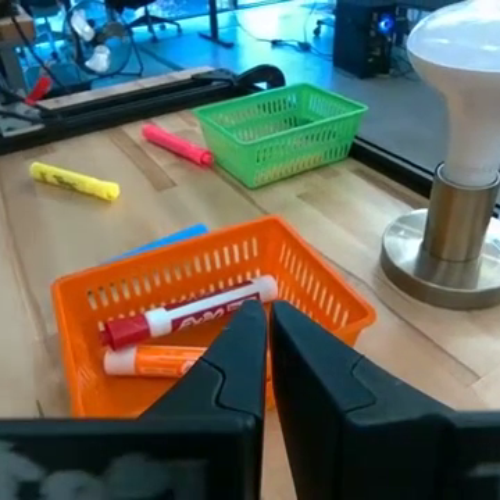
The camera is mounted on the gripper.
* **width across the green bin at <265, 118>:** 158 millimeters
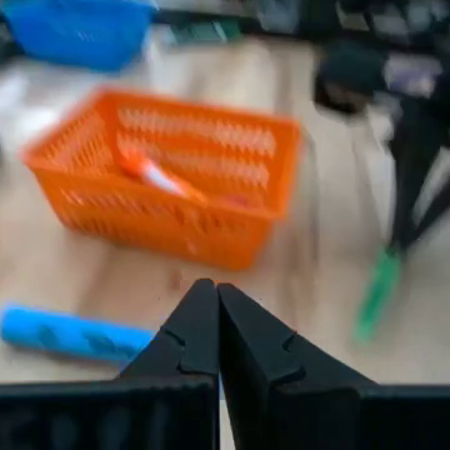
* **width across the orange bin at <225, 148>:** 147 millimeters
